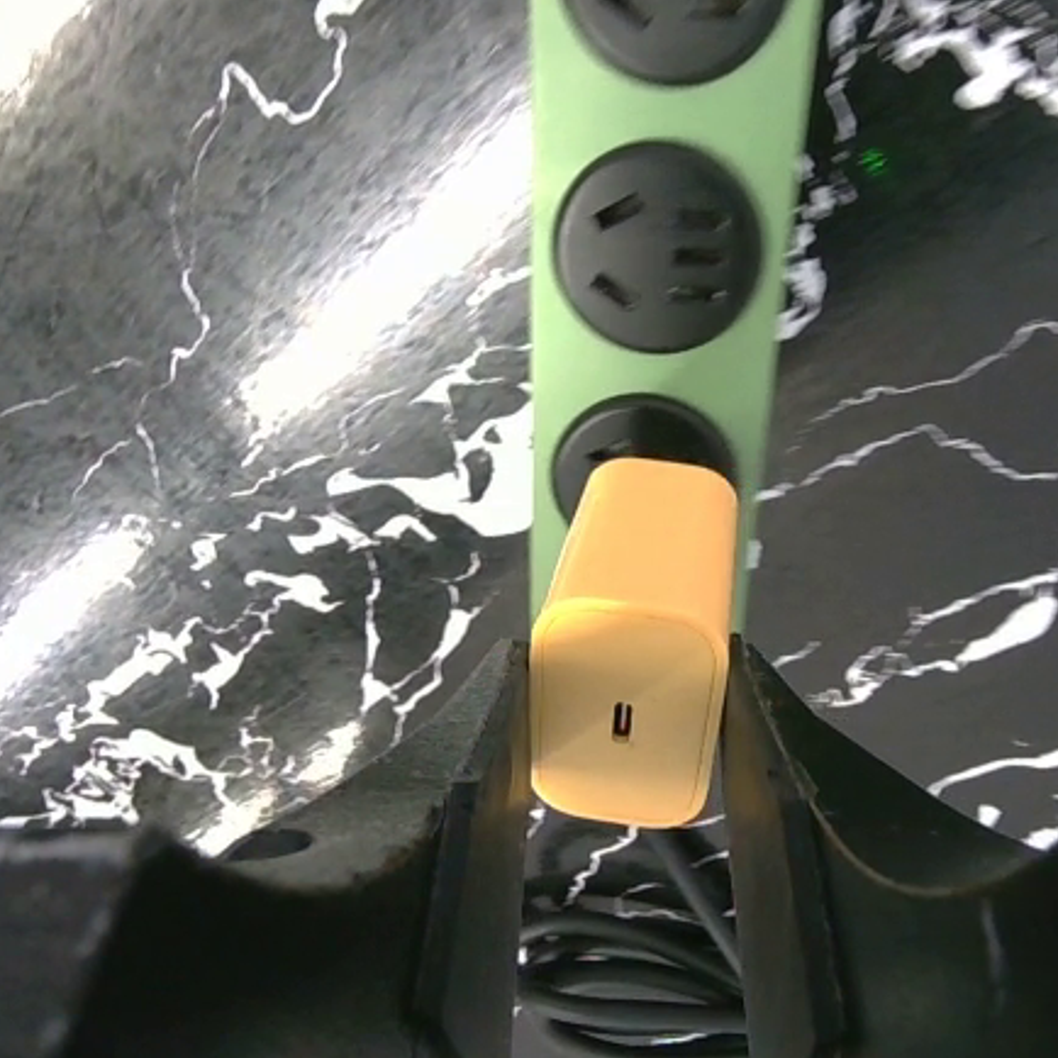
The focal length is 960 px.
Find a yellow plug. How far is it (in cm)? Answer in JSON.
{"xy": [632, 630], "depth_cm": 12.6}
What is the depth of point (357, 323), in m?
0.207
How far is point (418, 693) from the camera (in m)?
0.257
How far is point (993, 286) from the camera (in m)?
0.194
